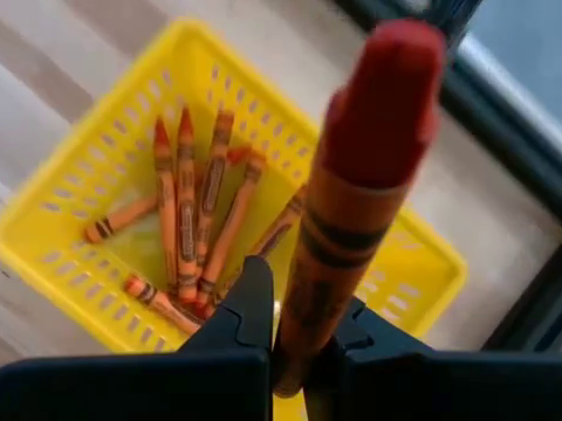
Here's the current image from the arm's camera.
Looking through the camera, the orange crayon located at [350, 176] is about 4.2 centimeters away.
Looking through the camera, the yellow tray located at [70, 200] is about 15.3 centimeters away.
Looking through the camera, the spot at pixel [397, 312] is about 16.9 centimeters away.
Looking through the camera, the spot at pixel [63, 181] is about 13.9 centimeters away.
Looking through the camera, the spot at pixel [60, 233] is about 15.6 centimeters away.
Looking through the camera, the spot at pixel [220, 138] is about 17.8 centimeters away.
